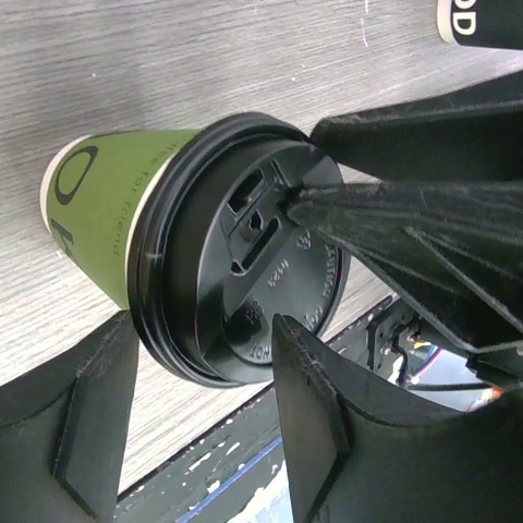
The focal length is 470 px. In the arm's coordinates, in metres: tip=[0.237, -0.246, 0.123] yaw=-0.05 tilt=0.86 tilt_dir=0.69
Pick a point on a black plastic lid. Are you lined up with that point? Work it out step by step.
Black plastic lid: at (229, 267)
Where the gripper would land if it went straight down: (203, 320)
Error right in the image ≈ 0.000 m
Error up in the image ≈ 0.021 m
Image right, in the arm's axes = (cos(yaw), sin(yaw)) = (cos(-0.05), sin(-0.05)) = (0.999, -0.050)
Image up, in the arm's axes = (-sin(yaw), cos(yaw)) = (0.050, 0.999)
Move = error right · image right + error up · image up = 0.000 · (0.999, -0.050) + 0.021 · (0.050, 0.999) = (0.001, 0.021) m
Target = tip + move = (0.237, -0.246) + (0.001, 0.021) = (0.238, -0.225) m
Length of the move = √(0.001² + 0.021²) = 0.021 m
Lined up (within 0.02 m)? 0.021 ≥ 0.02, so no
